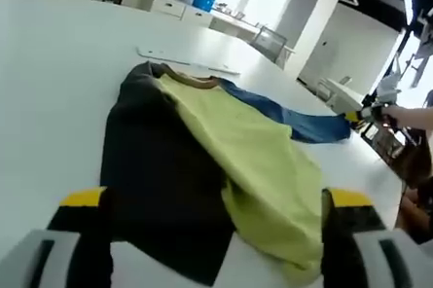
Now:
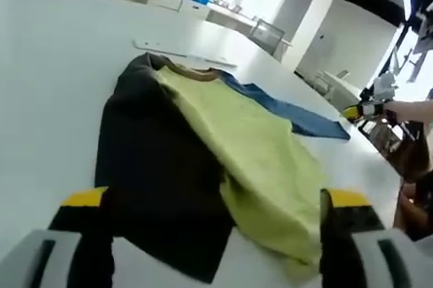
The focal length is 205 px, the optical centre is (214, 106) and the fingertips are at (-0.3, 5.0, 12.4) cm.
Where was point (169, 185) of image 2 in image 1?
[172, 191]
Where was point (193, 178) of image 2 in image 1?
[195, 184]
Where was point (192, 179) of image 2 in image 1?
[194, 185]
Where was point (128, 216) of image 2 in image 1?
[130, 221]
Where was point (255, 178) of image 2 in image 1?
[256, 183]
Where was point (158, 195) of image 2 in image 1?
[160, 200]
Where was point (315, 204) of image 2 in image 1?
[315, 210]
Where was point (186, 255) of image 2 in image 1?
[188, 259]
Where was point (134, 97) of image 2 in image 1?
[137, 105]
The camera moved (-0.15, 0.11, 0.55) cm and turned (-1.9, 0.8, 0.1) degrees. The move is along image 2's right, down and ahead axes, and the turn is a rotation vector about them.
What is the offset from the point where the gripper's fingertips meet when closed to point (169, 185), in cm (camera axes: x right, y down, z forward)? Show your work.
Match in image 1: (172, 191)
Lens distortion: small
With the camera's turn undone = (172, 191) rotated by (1.9, -0.8, -0.1) degrees = (170, 183)
Shift in y = 183 − 185 = -2 px, too small to triangulate
Depth ≈ 17.2 cm
Right of the camera ≈ -4.1 cm
Down from the camera ≈ 7.2 cm
Offset = (right, down, depth) − fingertips = (-4.1, 7.2, 17.2) − (-0.3, 5.0, 12.4) = (-3.8, 2.2, 4.8) cm
Between the fingers? no
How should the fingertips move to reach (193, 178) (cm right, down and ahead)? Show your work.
Match in image 1: (195, 184)
Lens distortion: small
With the camera's turn undone = (195, 184) rotated by (1.9, -0.8, -0.1) degrees = (192, 176)
Shift in y = 176 − 178 = -2 px, too small to triangulate
Depth ≈ 18.7 cm
Right of the camera ≈ -2.1 cm
Down from the camera ≈ 6.9 cm
Offset = (right, down, depth) − fingertips = (-2.1, 6.9, 18.7) − (-0.3, 5.0, 12.4) = (-1.8, 1.9, 6.3) cm
Between the fingers? no
